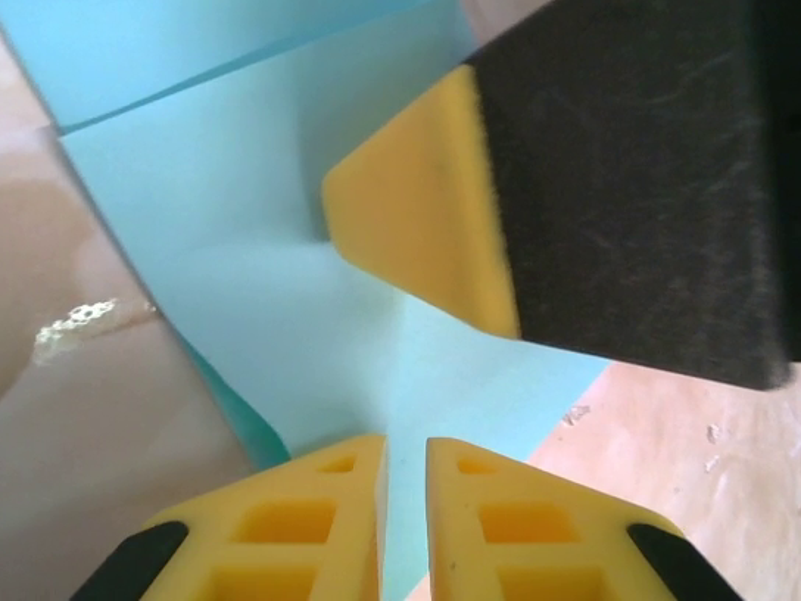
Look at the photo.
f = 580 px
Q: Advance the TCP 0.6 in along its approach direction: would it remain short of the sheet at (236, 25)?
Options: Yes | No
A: Yes
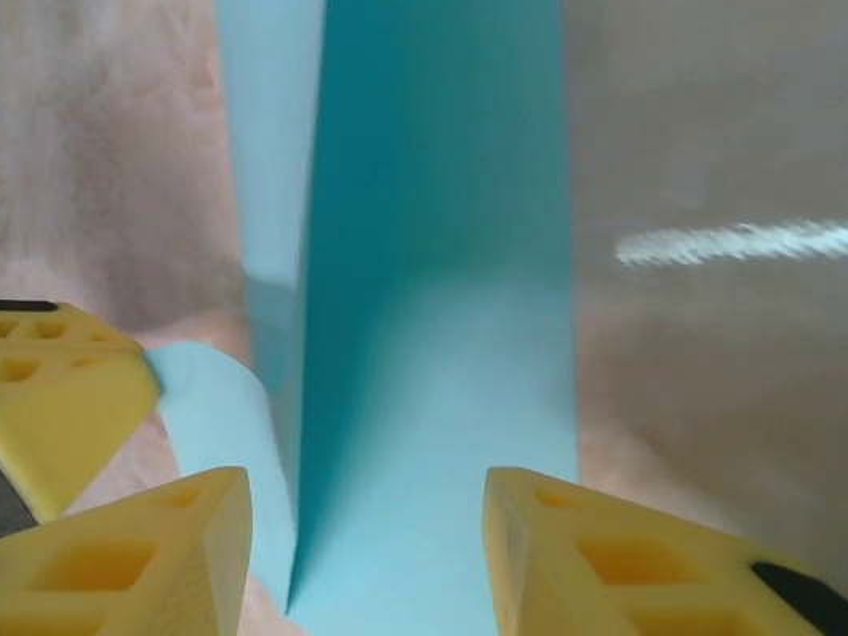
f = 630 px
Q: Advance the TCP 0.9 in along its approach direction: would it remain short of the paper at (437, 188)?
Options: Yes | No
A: Yes
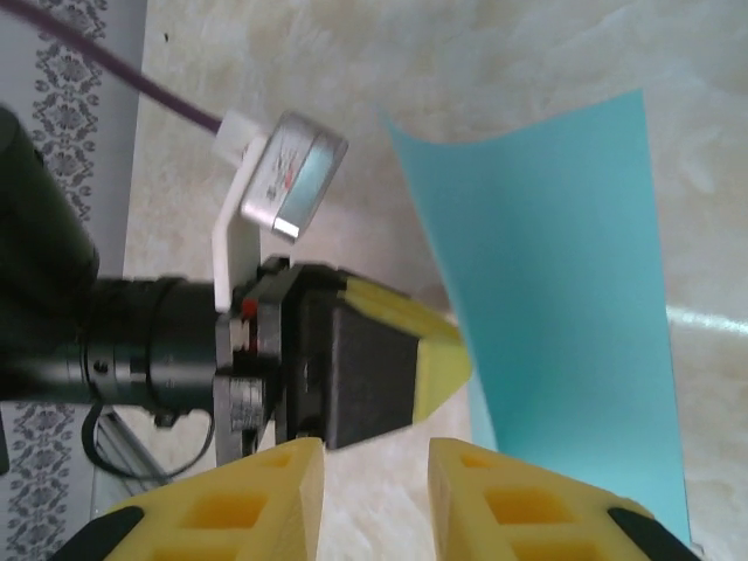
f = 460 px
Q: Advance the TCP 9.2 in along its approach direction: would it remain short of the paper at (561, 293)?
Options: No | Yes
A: No
